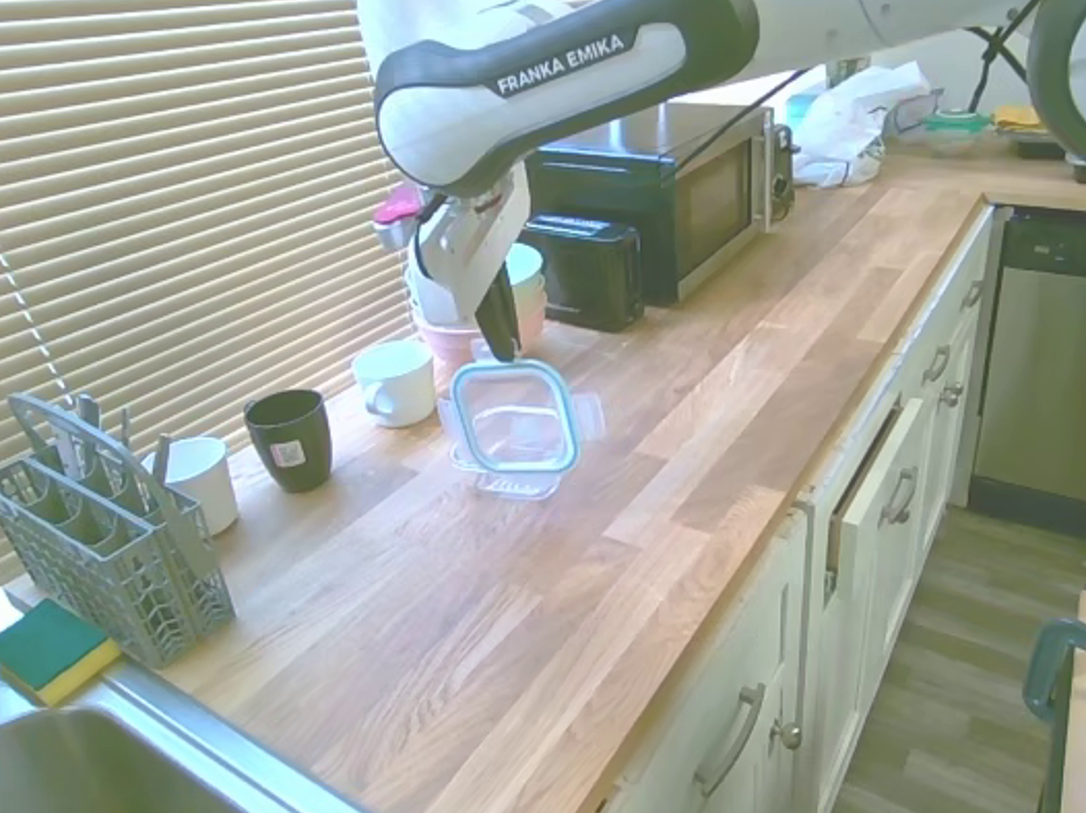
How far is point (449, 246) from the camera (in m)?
0.620
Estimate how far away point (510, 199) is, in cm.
73.8
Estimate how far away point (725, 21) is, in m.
0.409
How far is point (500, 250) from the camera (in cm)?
71.5
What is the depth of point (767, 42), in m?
0.423
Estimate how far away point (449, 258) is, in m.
0.620
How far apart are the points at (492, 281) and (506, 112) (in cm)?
26.1
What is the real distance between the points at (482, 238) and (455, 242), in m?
0.053
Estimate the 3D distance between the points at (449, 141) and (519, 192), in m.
0.269
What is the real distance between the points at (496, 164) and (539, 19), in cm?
11.9
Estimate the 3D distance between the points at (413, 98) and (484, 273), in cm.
21.6
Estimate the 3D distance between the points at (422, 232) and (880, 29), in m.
0.350
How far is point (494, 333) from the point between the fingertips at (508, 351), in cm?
3.4
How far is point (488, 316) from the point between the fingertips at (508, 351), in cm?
5.5
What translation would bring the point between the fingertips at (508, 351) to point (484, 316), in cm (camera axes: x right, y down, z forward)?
-1.7, -3.2, -4.2
